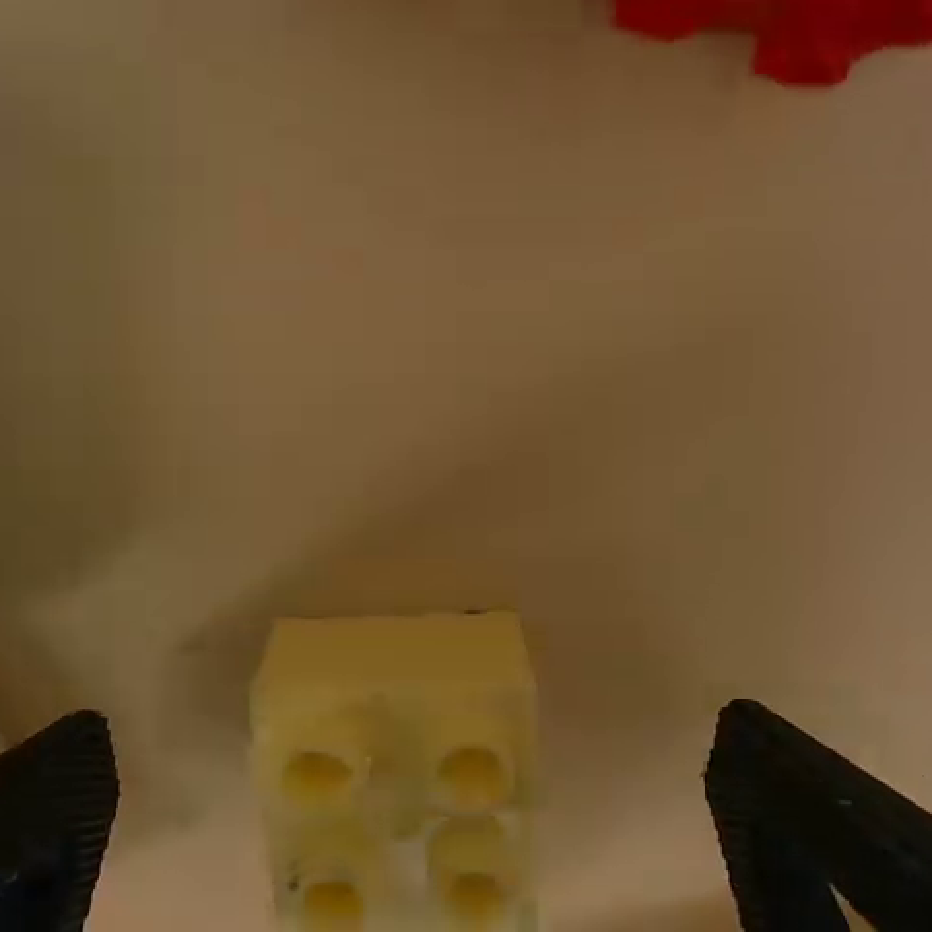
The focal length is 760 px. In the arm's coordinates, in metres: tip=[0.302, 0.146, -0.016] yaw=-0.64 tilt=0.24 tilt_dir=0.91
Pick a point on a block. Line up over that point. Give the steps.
Block: at (391, 723)
Spot straight below the gripper: (414, 748)
Gap right in the picture ≈ -0.002 m
Gap up in the picture ≈ 0.008 m
Picture right, in the arm's axes = (cos(yaw), sin(yaw)) = (cos(-0.64), sin(-0.64)) = (0.802, -0.597)
Picture up, in the arm's axes = (-sin(yaw), cos(yaw)) = (0.597, 0.802)
Move = gap right × picture right + gap up × picture up = -0.002 × (0.802, -0.597) + 0.008 × (0.597, 0.802) = (0.003, 0.008) m
Goal = tip + move = (0.302, 0.146) + (0.003, 0.008) = (0.305, 0.154) m
Distance to move = √(0.003² + 0.008²) = 0.009 m
Lined up before moving (within 0.02 m)? 0.009 < 0.02, so yes
